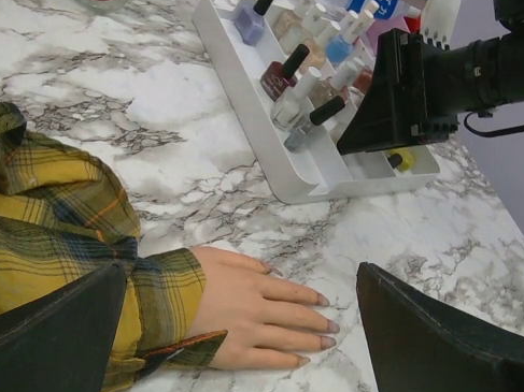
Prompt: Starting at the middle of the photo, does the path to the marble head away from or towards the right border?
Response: Away from

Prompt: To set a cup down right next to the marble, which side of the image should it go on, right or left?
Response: Left

